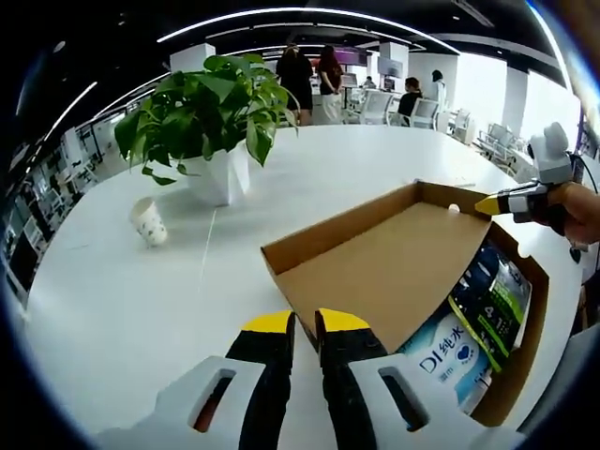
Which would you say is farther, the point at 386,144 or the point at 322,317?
the point at 386,144

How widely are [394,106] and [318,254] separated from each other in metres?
3.31

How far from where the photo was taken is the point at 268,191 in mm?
429

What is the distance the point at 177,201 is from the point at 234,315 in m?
0.36

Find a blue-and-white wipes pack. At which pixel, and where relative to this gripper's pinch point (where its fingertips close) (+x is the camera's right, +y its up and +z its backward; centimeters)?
(449,362), offset (14.1, -8.5, 0.6)

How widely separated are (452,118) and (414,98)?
243.7 cm

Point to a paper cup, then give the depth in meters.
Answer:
(149, 222), 0.276 meters

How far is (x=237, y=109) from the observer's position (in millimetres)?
280

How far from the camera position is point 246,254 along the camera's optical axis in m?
0.30

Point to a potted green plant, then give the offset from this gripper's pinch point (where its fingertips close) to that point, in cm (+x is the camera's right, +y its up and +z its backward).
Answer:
(212, 121), offset (-14.5, 20.9, -12.9)

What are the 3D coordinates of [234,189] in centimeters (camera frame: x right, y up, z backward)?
(-14.9, 7.0, -38.7)

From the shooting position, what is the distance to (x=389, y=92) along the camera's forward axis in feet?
9.55

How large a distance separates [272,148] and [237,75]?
1.400 feet

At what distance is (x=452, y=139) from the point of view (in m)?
0.84

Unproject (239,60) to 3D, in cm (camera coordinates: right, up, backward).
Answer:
(-9.4, 22.8, -19.5)

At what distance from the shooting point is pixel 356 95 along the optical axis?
9.567 ft

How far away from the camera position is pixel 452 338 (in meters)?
0.13

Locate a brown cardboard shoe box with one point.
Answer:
[525, 346]

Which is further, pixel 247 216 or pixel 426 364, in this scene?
pixel 247 216

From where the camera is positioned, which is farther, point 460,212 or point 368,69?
point 368,69

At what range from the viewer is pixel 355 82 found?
271.1 centimetres
